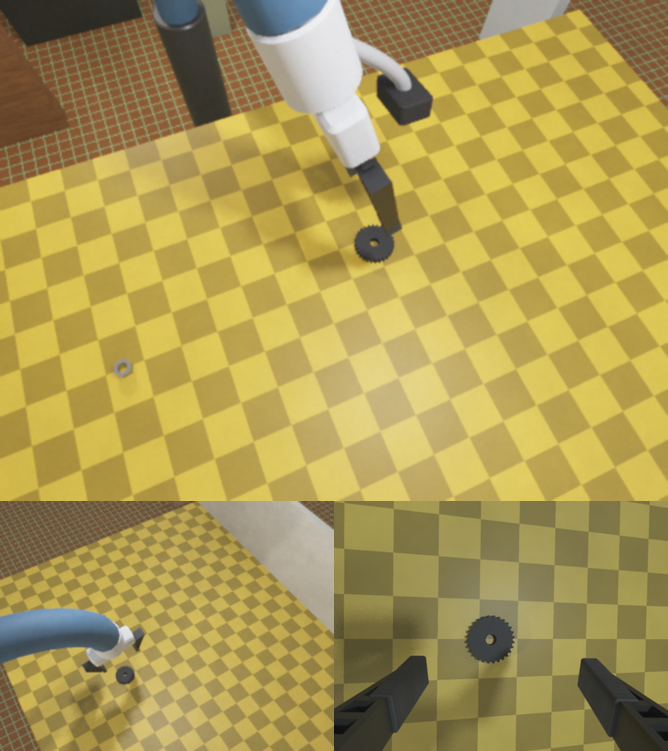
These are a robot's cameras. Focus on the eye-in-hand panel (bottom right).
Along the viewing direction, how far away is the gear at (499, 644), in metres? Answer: 0.229 m
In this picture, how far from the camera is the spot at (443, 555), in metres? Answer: 0.226 m
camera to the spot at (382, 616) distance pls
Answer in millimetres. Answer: 215 mm
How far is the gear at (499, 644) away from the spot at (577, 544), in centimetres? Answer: 16.5 cm
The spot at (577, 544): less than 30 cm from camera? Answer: Yes
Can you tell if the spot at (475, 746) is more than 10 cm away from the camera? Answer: Yes
